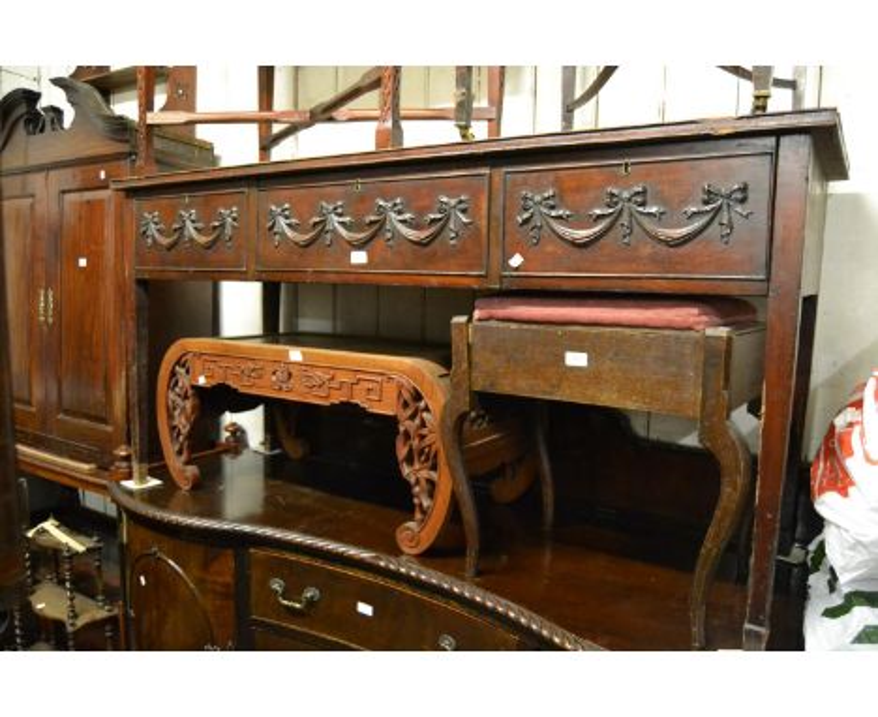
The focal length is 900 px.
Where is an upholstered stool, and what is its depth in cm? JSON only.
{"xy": [620, 376], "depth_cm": 149.1}
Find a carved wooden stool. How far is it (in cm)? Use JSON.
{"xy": [336, 383], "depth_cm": 188.2}
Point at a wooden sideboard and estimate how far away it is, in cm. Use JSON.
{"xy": [529, 241], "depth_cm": 159.5}
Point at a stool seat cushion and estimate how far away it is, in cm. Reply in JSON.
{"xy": [620, 310], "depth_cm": 151.0}
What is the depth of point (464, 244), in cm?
166.7
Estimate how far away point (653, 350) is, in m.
1.462
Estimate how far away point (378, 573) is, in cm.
182.3
